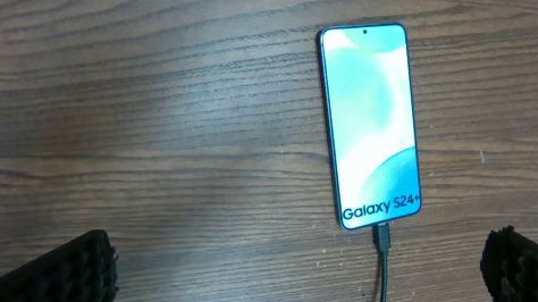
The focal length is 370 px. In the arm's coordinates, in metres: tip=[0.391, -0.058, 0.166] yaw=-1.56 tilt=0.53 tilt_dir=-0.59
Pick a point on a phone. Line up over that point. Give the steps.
Phone: at (364, 57)
Where the gripper would land: (210, 162)
Error right in the picture ≈ 0.113 m
Error up in the picture ≈ 0.079 m
Picture right, in the arm's axes = (cos(yaw), sin(yaw)) = (cos(-1.56), sin(-1.56)) = (0.011, -1.000)
Picture up, in the arm's axes = (-sin(yaw), cos(yaw)) = (1.000, 0.011)
Move = error right × picture right + error up × picture up = 0.113 × (0.011, -1.000) + 0.079 × (1.000, 0.011) = (0.080, -0.112) m
Target = tip + move = (0.391, -0.058) + (0.080, -0.112) = (0.471, -0.170) m
Length of the move = √(0.080² + (-0.112)²) = 0.138 m
Lined up before the move (within 0.02 m)? 0.138 ≥ 0.02, so no
